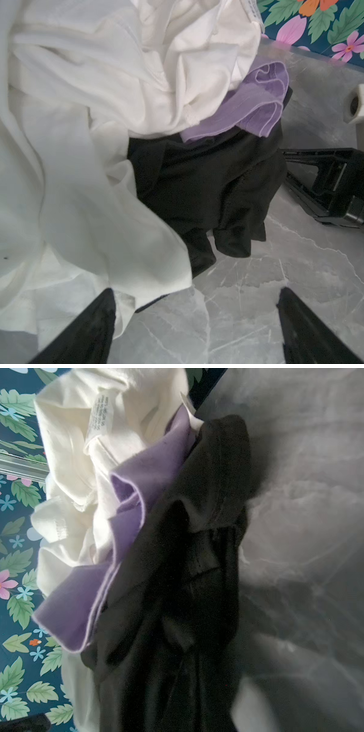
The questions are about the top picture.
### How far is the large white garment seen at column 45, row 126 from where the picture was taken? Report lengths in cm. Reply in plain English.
The image puts the large white garment seen at column 45, row 126 at a depth of 12.1 cm.

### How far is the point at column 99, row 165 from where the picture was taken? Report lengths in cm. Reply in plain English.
The image puts the point at column 99, row 165 at a depth of 11.6 cm.

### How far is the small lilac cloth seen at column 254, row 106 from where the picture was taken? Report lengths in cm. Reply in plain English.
The image puts the small lilac cloth seen at column 254, row 106 at a depth of 14.4 cm.

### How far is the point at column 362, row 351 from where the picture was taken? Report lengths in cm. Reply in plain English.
The image puts the point at column 362, row 351 at a depth of 21.3 cm.

